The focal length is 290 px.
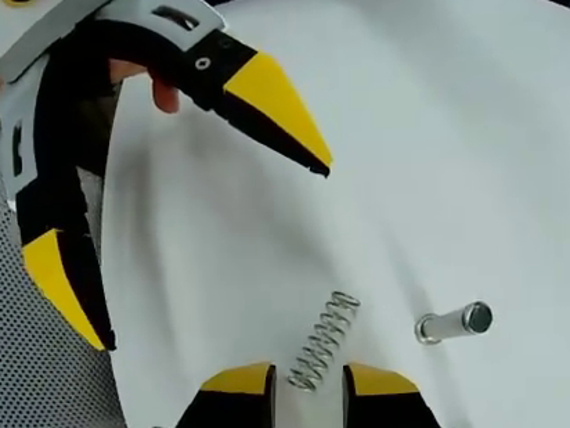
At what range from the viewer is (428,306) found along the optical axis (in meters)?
0.136

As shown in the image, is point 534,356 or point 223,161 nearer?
point 534,356

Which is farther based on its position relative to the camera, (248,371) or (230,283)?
(230,283)

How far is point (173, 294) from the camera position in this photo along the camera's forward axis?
0.161 m

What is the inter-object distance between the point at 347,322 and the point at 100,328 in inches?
4.48

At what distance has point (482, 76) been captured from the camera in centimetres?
21.8

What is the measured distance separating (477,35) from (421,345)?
0.368 m

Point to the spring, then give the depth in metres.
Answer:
(323, 340), 0.134 metres

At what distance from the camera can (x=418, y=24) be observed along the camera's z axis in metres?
0.273

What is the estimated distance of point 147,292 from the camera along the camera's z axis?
0.164 metres

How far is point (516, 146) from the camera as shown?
175 mm

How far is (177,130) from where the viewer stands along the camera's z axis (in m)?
0.227

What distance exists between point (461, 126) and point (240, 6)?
1.148ft

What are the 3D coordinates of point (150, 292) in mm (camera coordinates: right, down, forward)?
(-84, 47, 164)

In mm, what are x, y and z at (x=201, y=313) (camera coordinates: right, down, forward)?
(-48, 55, 153)

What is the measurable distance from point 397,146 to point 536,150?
129 mm

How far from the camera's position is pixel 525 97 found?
0.201 metres

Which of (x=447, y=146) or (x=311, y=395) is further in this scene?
(x=447, y=146)

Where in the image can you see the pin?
[454,322]
